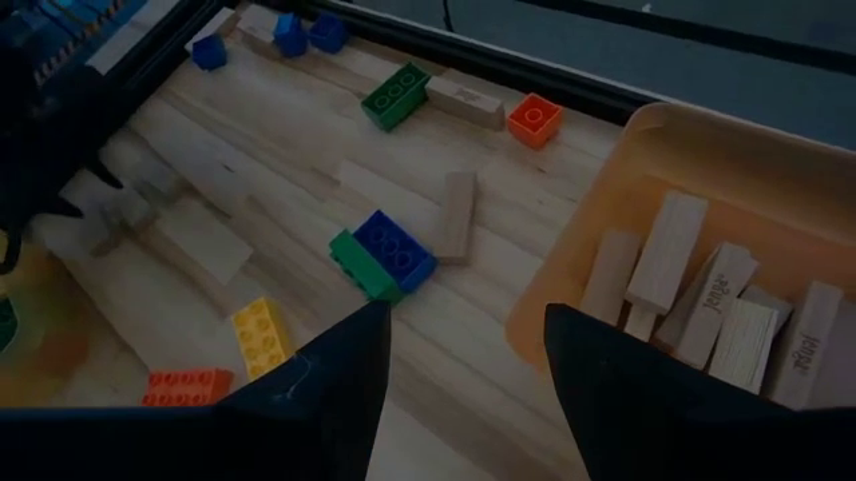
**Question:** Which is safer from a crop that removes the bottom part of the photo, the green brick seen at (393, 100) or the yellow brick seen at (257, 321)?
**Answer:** the green brick

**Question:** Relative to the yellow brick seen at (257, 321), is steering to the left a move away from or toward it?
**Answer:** toward

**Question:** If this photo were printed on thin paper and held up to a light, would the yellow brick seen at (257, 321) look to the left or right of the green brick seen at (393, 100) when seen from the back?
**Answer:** right

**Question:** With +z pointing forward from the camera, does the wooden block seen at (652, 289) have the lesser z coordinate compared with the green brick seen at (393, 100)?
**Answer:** yes

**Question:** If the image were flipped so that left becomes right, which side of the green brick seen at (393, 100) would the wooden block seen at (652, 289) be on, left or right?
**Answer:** left

